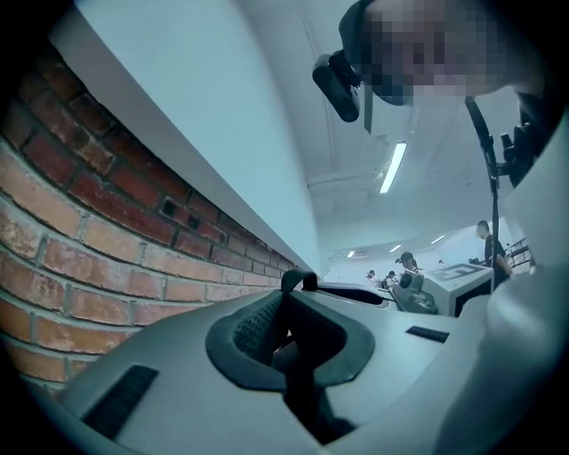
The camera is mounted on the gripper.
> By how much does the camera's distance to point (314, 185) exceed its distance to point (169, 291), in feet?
6
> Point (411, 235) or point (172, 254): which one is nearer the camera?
point (172, 254)
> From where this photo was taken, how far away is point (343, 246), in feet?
10
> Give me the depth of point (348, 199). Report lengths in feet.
9
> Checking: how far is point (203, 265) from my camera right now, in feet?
1
